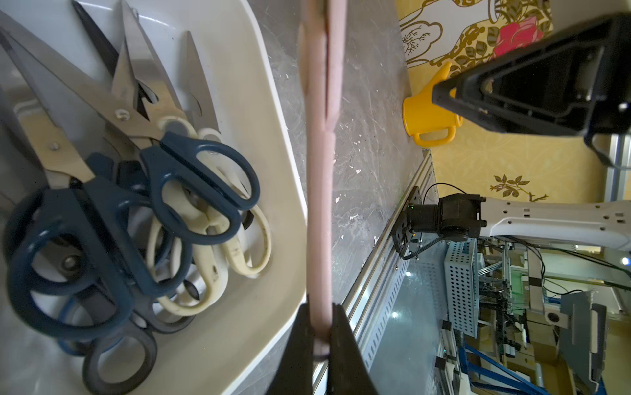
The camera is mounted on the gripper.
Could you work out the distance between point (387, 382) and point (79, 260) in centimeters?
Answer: 49.9
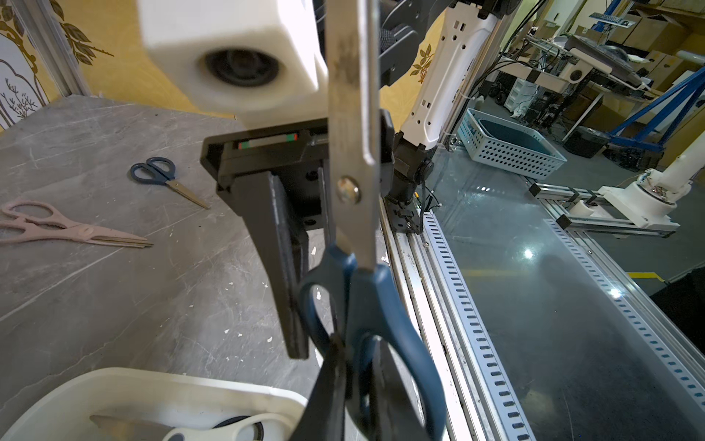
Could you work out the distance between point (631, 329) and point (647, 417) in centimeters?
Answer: 16.1
